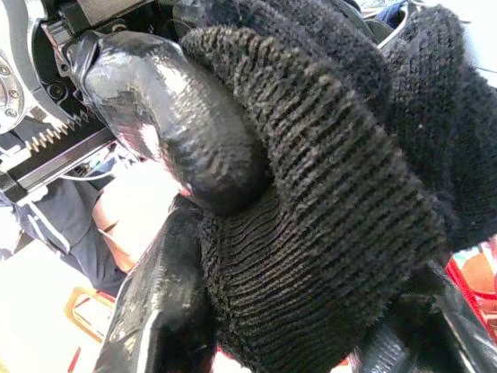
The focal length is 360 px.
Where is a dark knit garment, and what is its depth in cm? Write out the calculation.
Location: (306, 268)
Edges: (304, 54), (333, 365)
Size in the image = sqrt((333 - 304)^2 + (365 - 54)^2) = 312 px
Real size ≈ 5.0 cm
Depth = focal length * real size / size in the image = 360 * 5.0 / 312 = 5.8 cm
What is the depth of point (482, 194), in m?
0.07
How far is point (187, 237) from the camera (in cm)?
6.4
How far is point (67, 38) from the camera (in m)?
0.10
